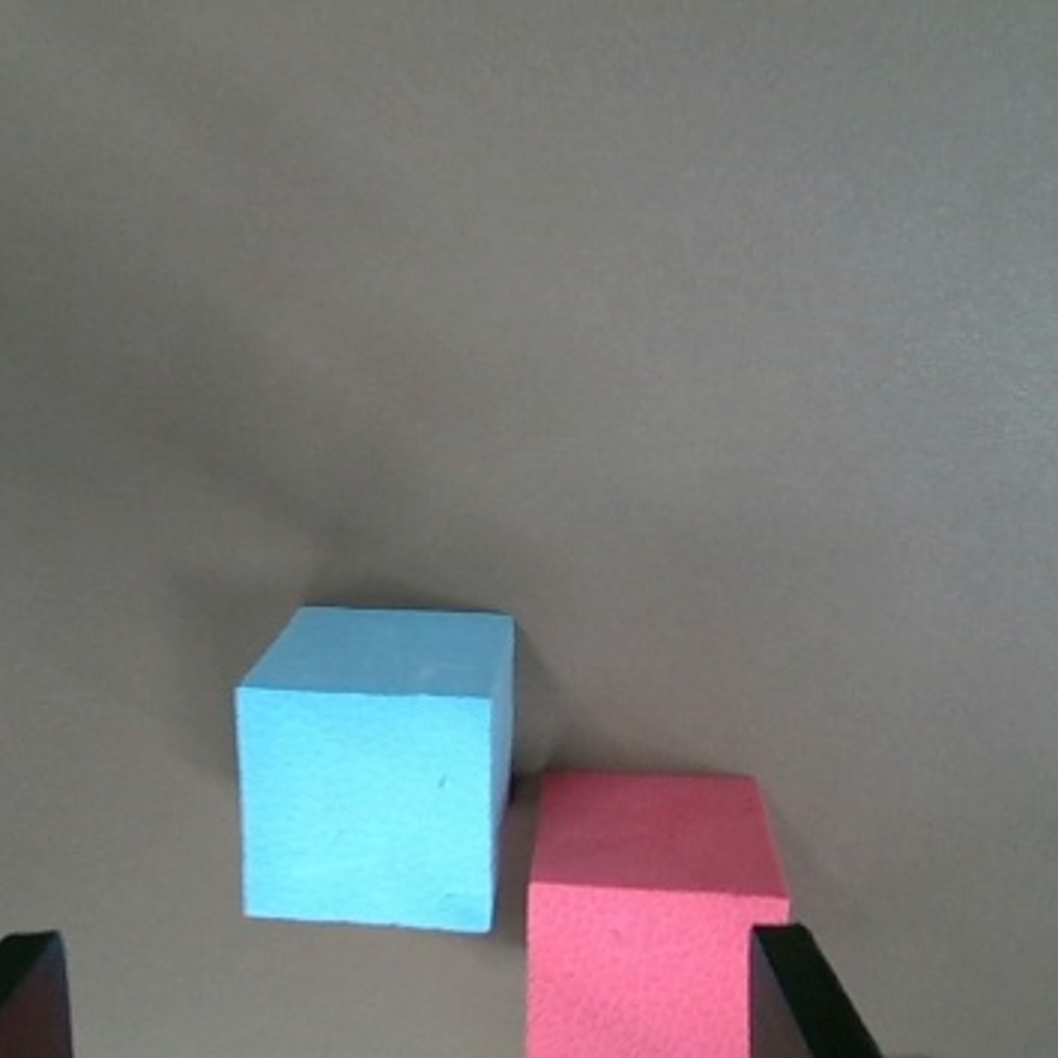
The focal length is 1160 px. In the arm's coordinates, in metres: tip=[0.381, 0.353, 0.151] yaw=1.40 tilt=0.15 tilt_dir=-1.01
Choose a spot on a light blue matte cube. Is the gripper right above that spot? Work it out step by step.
Light blue matte cube: at (375, 709)
Going straight down, the gripper lands at: (476, 720)
Error right in the image ≈ -0.021 m
Error up in the image ≈ 0.003 m
Image right, in the arm's axes = (cos(yaw), sin(yaw)) = (cos(1.40), sin(1.40)) = (0.170, 0.985)
Image up, in the arm's axes = (-sin(yaw), cos(yaw)) = (-0.985, 0.170)
Move = error right × image right + error up × image up = -0.021 × (0.170, 0.985) + 0.003 × (-0.985, 0.170) = (-0.007, -0.020) m
Target = tip + move = (0.381, 0.353) + (-0.007, -0.020) = (0.374, 0.333) m
Distance to move = √((-0.007)² + (-0.020)²) = 0.021 m
Lined up (within 0.02 m)? 0.021 ≥ 0.02, so no
